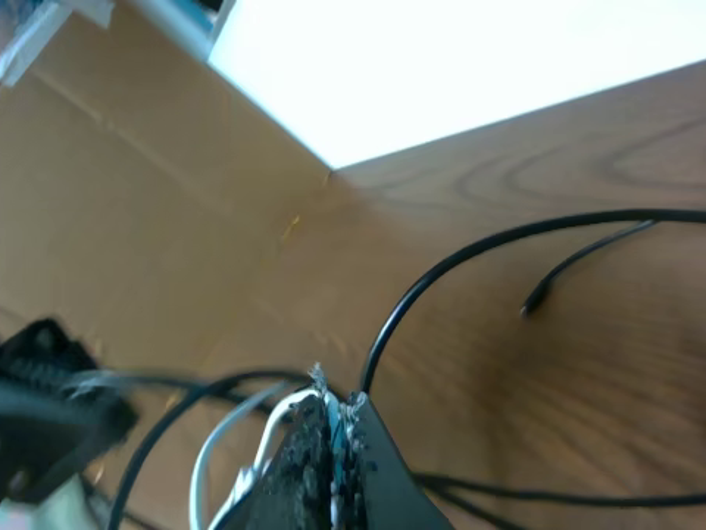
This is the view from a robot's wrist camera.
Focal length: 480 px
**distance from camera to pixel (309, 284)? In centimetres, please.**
76.8 centimetres or so.

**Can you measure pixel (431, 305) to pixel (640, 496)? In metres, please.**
~0.257 metres

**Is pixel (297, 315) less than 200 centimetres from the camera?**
yes

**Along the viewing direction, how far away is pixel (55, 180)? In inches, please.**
33.1 inches, roughly.

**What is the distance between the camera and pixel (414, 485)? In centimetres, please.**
Roughly 6.1 centimetres from the viewpoint.

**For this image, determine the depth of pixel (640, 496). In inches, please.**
It's about 9.9 inches away.

